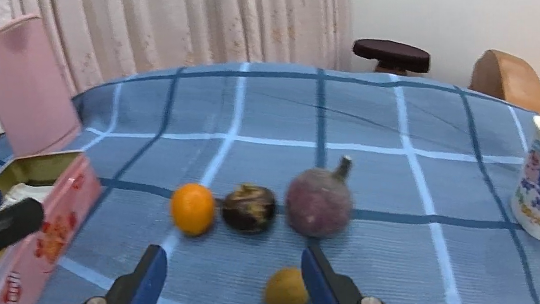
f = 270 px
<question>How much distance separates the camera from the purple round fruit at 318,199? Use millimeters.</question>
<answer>169mm.</answer>
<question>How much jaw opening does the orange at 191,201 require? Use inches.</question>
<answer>1.3in.</answer>
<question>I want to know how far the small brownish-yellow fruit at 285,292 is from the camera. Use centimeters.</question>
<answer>14.1cm.</answer>
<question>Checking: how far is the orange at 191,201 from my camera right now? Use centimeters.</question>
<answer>20.1cm.</answer>
